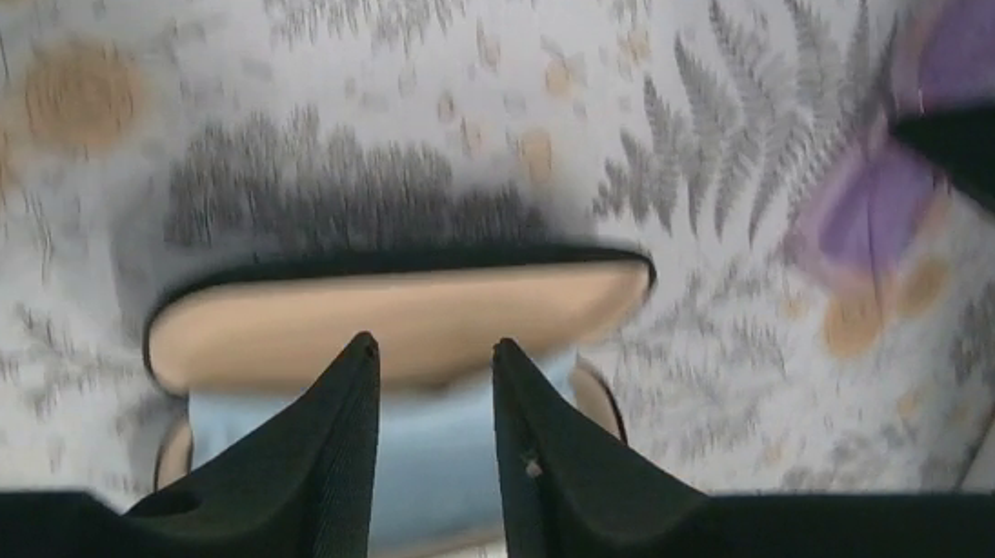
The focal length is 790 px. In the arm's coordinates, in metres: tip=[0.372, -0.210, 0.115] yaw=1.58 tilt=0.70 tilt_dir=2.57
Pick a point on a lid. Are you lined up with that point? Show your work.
Lid: at (250, 331)
Spot straight below the gripper: (297, 216)
Error right in the picture ≈ -0.020 m
Error up in the picture ≈ -0.027 m
Picture right, in the arm's axes = (cos(yaw), sin(yaw)) = (cos(1.58), sin(1.58)) = (-0.009, 1.000)
Picture up, in the arm's axes = (-sin(yaw), cos(yaw)) = (-1.000, -0.009)
Move = error right × picture right + error up × picture up = -0.020 × (-0.009, 1.000) + (-0.027) × (-1.000, -0.009) = (0.027, -0.020) m
Goal = tip + move = (0.372, -0.210) + (0.027, -0.020) = (0.399, -0.230) m
Distance to move = √(0.027² + (-0.020)²) = 0.034 m
Lined up (within 0.02 m)? 0.034 ≥ 0.02, so no
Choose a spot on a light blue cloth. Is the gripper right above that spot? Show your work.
Light blue cloth: at (437, 473)
Spot straight below the gripper: (297, 216)
Error right in the picture ≈ 0.041 m
Error up in the picture ≈ -0.094 m
Picture right, in the arm's axes = (cos(yaw), sin(yaw)) = (cos(1.58), sin(1.58)) = (-0.009, 1.000)
Picture up, in the arm's axes = (-sin(yaw), cos(yaw)) = (-1.000, -0.009)
Move = error right × picture right + error up × picture up = 0.041 × (-0.009, 1.000) + (-0.094) × (-1.000, -0.009) = (0.094, 0.042) m
Goal = tip + move = (0.372, -0.210) + (0.094, 0.042) = (0.466, -0.168) m
Distance to move = √(0.094² + 0.042²) = 0.103 m
Lined up (within 0.02 m)? 0.103 ≥ 0.02, so no
